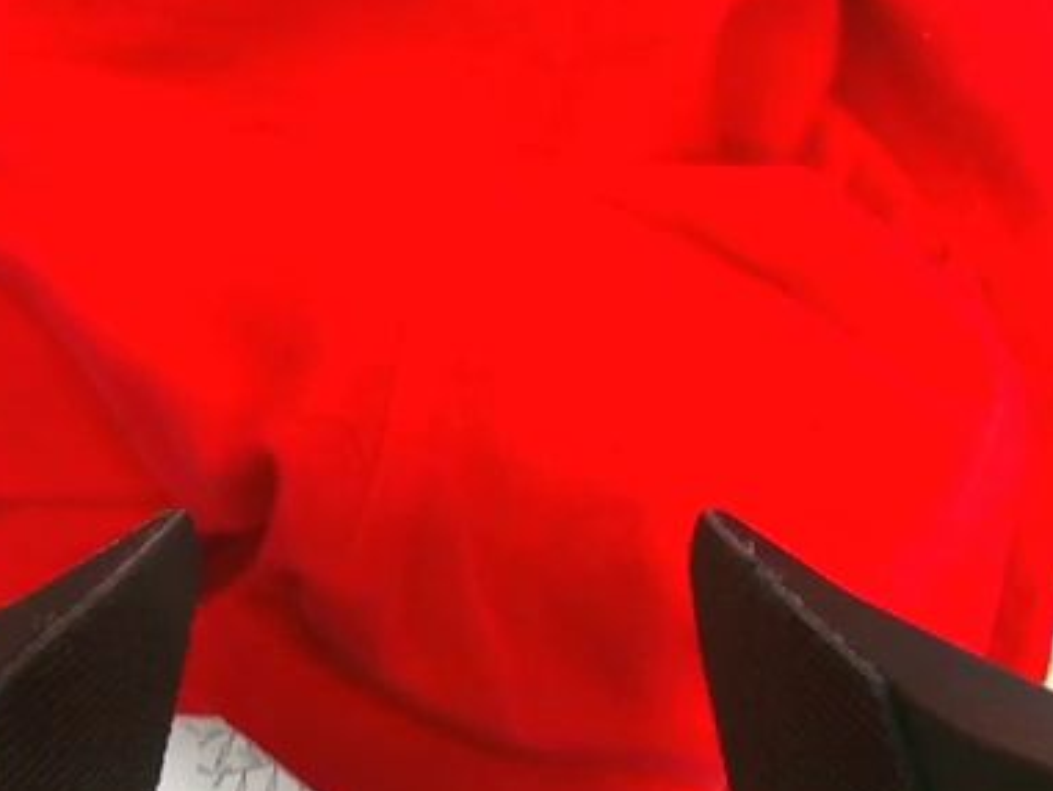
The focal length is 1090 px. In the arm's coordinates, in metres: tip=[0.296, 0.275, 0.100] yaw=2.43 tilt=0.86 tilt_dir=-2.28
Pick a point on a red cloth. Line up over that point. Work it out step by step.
Red cloth: at (485, 150)
Going straight down, the gripper lands at: (441, 536)
Error right in the picture ≈ 0.006 m
Error up in the picture ≈ 0.058 m
Picture right, in the arm's axes = (cos(yaw), sin(yaw)) = (cos(2.43), sin(2.43)) = (-0.757, 0.653)
Picture up, in the arm's axes = (-sin(yaw), cos(yaw)) = (-0.653, -0.757)
Move = error right · picture right + error up · picture up = 0.006 · (-0.757, 0.653) + 0.058 · (-0.653, -0.757) = (-0.042, -0.040) m
Target = tip + move = (0.296, 0.275) + (-0.042, -0.040) = (0.254, 0.235) m
Length of the move = √((-0.042)² + (-0.040)²) = 0.058 m
Lined up to begin with (within 0.02 m)? 0.058 ≥ 0.02, so no
